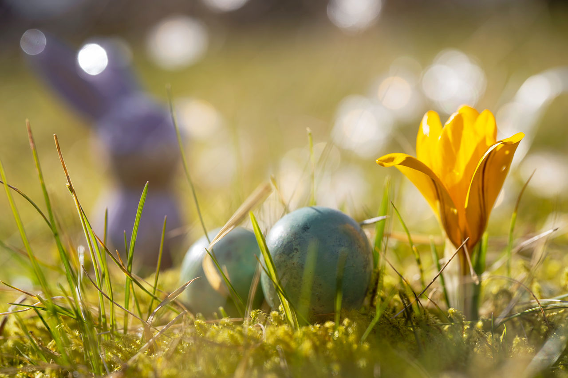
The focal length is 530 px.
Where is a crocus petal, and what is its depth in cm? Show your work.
Position in the image: (488, 185)
Opposite edges: (467, 244), (517, 133)
Span in the image = √((517 − 467)² + (244 − 133)²) = 122 px
Physical span ≈ 2.8 cm
Distance from the camera = focal length × physical span / span in the image = 530 × 2.8 / 122 = 12.2 cm
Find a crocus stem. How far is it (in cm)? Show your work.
Position in the image: (470, 285)
Opposite edges: (466, 248), (471, 319)
Span in the image = √((471 − 466)² + (319 − 248)²) = 71 px
Physical span ≈ 1.8 cm
Distance from the camera = focal length × physical span / span in the image = 530 × 1.8 / 71 = 13.4 cm
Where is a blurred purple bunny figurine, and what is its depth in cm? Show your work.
Position in the image: (119, 137)
Opposite edges: (36, 29), (170, 264)
Span in the image = √((170 − 36)² + (264 − 29)²) = 271 px
Physical span ≈ 11.5 cm
Distance from the camera = focal length × physical span / span in the image = 530 × 11.5 / 271 = 22.5 cm
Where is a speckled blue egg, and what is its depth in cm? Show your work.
Position in the image: (328, 252)
Opposite edges: (271, 230), (366, 287)
Span in the image = √((366 − 271)² + (287 − 230)²) = 111 px
Physical span ≈ 2.6 cm
Distance from the camera = focal length × physical span / span in the image = 530 × 2.6 / 111 = 12.4 cm
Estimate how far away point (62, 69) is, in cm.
22.2
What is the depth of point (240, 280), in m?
0.137
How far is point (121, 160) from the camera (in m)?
0.219
